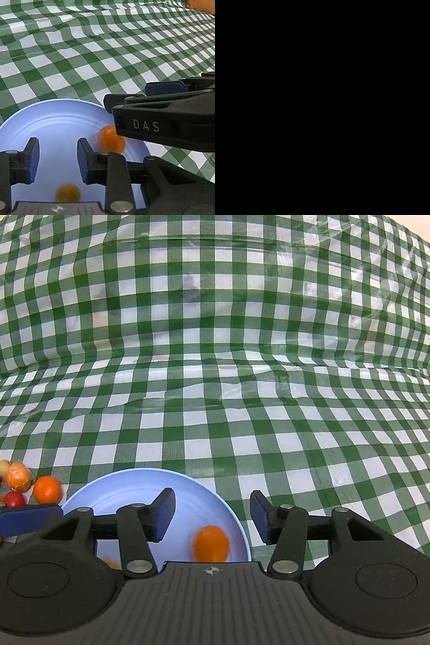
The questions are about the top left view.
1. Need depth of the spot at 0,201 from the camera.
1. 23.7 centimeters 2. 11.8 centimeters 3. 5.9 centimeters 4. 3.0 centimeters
3
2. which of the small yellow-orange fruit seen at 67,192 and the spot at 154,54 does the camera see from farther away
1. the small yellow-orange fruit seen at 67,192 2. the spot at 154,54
2
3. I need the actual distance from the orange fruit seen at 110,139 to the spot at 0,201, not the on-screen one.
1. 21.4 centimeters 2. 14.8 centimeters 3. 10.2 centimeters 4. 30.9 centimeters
1
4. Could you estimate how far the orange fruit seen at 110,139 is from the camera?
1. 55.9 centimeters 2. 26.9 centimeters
2
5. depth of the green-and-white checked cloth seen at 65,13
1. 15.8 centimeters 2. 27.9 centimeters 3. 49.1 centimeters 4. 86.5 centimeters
3
